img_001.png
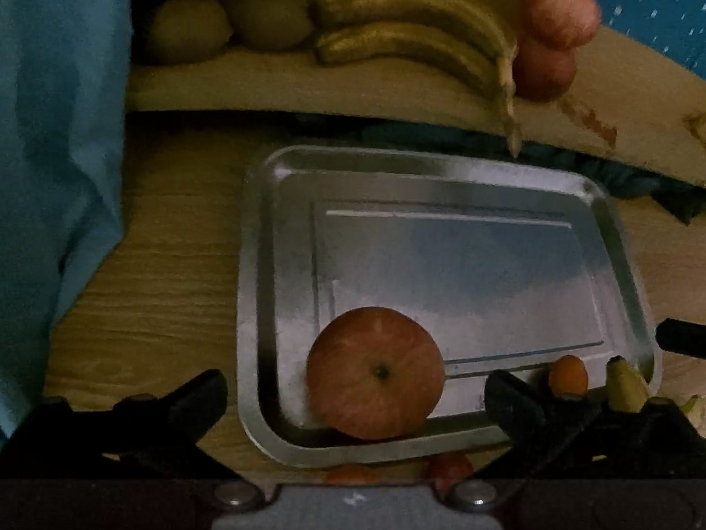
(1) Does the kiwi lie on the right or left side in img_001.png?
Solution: left
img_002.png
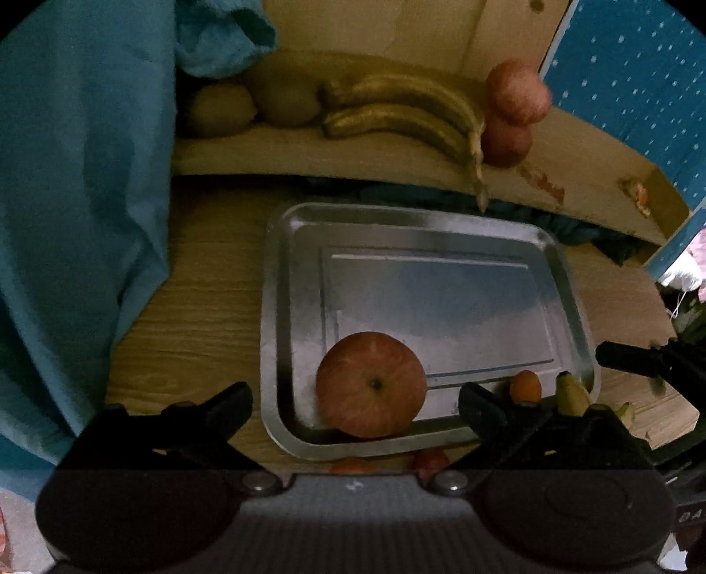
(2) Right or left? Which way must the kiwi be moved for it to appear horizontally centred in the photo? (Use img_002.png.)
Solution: right
